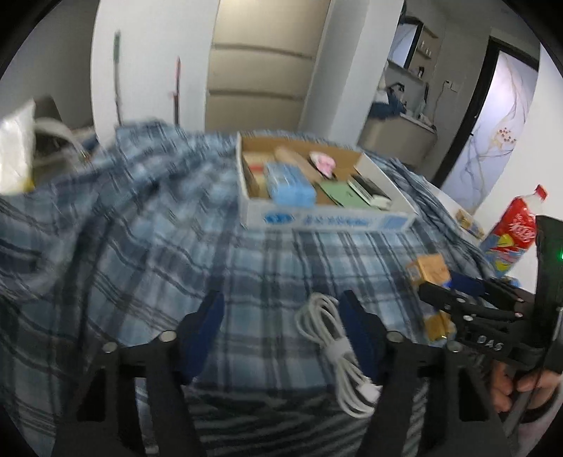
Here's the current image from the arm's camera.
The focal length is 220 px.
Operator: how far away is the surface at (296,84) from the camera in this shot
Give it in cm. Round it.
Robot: 92 centimetres from the camera.
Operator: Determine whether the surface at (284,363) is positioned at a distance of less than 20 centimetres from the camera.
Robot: Yes
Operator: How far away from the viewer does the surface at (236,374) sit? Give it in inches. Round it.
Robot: 5 inches or so.
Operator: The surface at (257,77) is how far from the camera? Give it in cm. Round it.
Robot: Approximately 85 centimetres.
